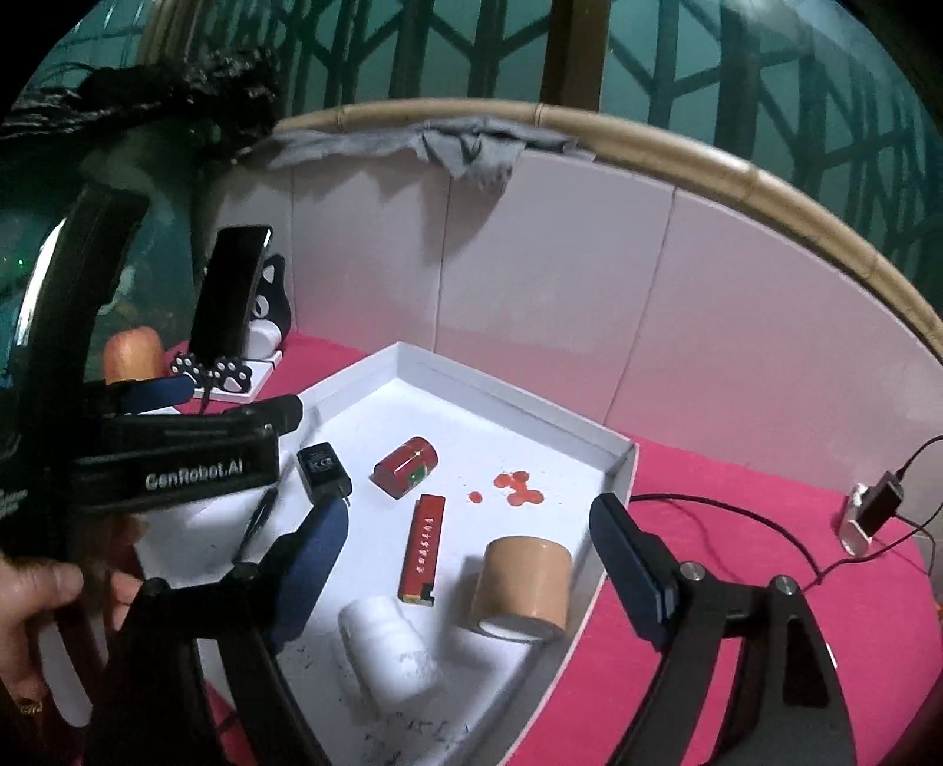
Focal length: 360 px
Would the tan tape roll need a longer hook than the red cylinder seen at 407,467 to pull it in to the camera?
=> no
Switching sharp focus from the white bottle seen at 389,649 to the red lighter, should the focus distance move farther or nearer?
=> farther
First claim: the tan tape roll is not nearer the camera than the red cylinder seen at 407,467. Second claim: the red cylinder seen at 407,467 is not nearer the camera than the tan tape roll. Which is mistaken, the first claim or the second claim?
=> the first claim
